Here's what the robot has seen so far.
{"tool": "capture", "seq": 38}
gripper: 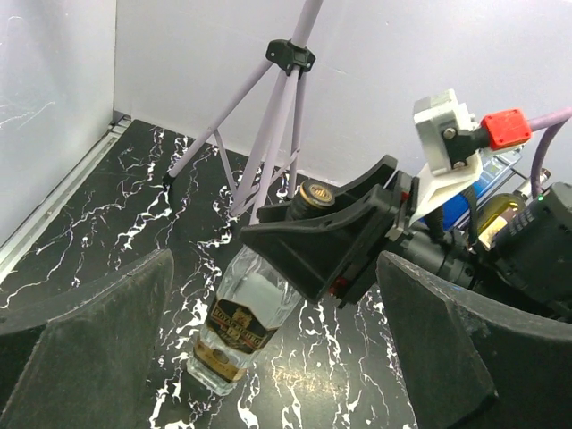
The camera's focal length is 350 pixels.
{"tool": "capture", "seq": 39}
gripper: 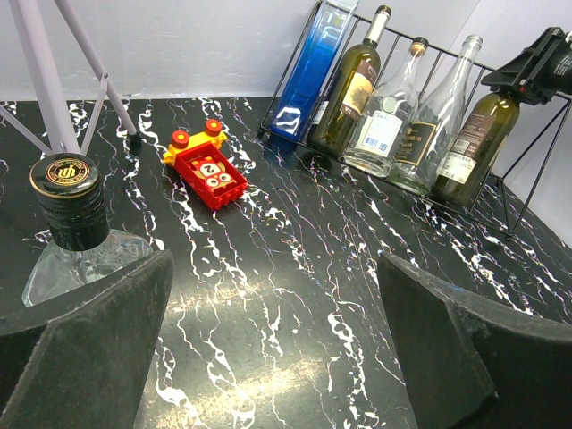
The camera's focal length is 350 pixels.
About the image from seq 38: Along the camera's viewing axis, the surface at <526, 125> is 176 mm out.
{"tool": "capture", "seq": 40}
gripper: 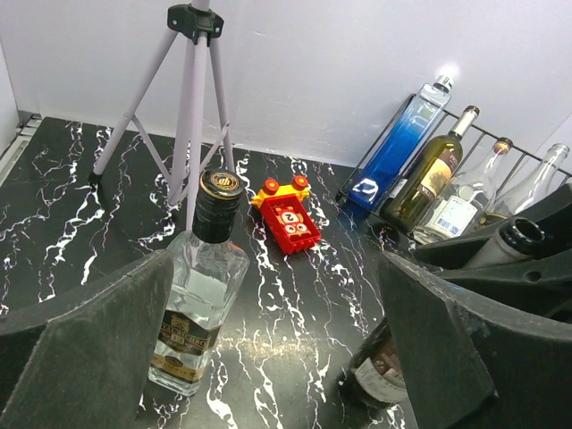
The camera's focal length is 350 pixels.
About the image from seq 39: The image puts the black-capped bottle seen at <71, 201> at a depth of 166 mm.
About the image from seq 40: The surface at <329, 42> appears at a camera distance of 663 mm.
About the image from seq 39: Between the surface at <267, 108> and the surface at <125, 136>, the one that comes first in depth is the surface at <125, 136>.
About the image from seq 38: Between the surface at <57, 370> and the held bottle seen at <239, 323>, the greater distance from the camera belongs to the held bottle seen at <239, 323>.
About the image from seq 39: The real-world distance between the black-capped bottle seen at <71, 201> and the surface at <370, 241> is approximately 478 mm.
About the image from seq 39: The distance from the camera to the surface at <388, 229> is 600 mm.
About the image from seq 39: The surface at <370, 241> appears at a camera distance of 572 mm.
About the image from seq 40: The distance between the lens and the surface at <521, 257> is 243 mm.
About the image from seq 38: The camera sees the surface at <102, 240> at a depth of 495 mm.
